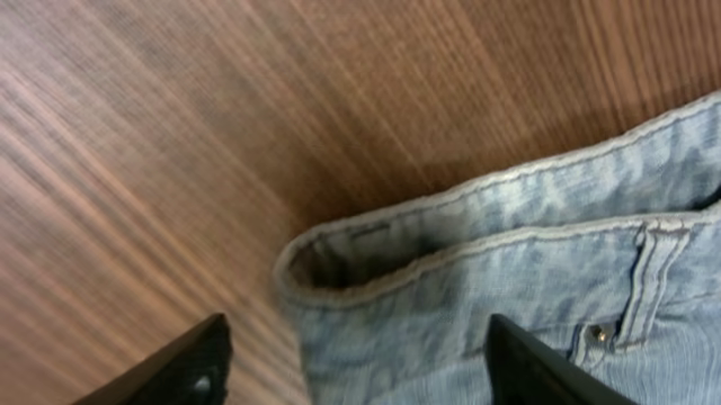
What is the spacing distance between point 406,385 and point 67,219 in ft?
0.352

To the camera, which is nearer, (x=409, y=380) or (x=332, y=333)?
(x=332, y=333)

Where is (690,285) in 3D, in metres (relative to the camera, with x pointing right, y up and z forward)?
(0.102, -0.025, 0.112)

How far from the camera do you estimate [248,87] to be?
88mm

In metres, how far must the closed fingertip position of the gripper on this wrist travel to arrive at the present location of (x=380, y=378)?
0.022

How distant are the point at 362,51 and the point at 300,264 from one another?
2.22 inches

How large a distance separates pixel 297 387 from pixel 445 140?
9.7cm

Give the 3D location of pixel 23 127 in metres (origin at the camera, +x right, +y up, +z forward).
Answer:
(-0.078, 0.018, 0.084)

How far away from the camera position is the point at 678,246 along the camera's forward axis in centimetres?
10.3

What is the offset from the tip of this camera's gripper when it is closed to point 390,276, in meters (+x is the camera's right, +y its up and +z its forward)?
(0.009, 0.014, 0.001)

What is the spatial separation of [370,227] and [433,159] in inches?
1.05

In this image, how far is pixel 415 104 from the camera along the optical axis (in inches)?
3.78

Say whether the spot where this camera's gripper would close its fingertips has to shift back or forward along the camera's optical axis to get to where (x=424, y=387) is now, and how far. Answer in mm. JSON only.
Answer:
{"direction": "forward", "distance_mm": 25}

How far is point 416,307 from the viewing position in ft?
0.320

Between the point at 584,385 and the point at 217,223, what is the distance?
0.294ft

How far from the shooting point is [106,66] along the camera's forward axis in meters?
0.082

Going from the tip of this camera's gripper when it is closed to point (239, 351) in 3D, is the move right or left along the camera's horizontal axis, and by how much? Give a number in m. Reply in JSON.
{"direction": "left", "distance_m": 0.038}

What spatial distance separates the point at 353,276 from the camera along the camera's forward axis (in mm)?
101

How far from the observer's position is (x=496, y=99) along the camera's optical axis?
99 millimetres

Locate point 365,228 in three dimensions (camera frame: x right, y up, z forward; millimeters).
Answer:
(1, -7, 96)

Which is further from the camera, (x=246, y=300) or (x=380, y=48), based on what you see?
(x=246, y=300)

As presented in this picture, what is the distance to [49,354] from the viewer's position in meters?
0.107

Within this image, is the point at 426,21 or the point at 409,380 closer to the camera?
the point at 426,21

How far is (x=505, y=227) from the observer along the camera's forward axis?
101 mm

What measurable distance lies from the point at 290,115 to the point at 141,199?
45 mm
